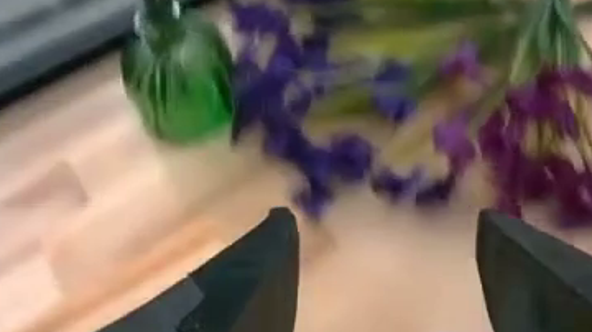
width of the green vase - 6.3 centimetres
